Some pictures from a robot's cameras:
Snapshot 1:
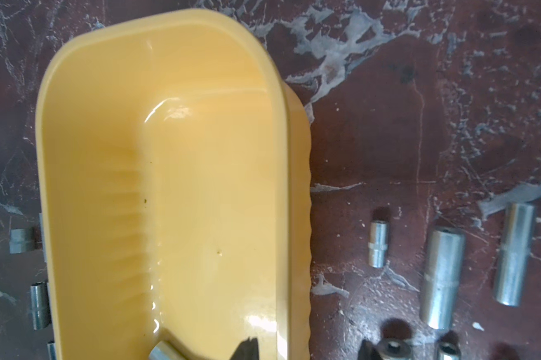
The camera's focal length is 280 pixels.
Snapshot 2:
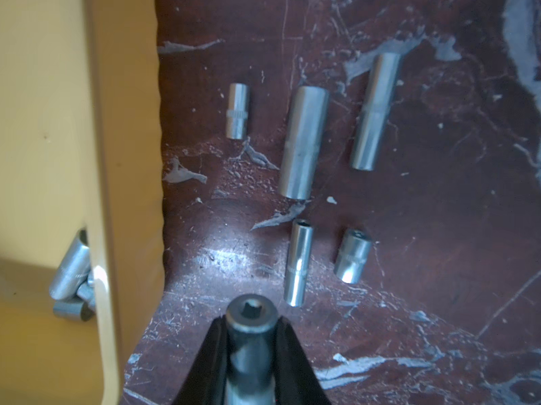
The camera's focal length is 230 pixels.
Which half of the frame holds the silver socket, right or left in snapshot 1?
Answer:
right
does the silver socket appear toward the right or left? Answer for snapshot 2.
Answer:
right
